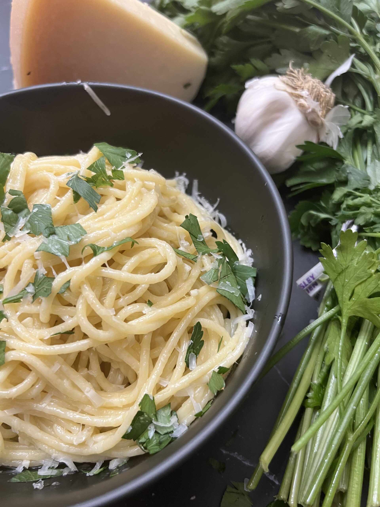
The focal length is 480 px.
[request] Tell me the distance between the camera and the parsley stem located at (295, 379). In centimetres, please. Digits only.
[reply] 25.2
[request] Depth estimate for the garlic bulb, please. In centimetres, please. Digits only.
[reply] 32.4
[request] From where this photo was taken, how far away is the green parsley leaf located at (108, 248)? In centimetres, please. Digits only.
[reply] 22.7
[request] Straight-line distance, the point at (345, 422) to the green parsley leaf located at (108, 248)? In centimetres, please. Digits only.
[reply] 13.9
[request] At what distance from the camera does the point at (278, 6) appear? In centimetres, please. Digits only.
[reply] 31.5
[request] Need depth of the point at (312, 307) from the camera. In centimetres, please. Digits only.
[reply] 29.9
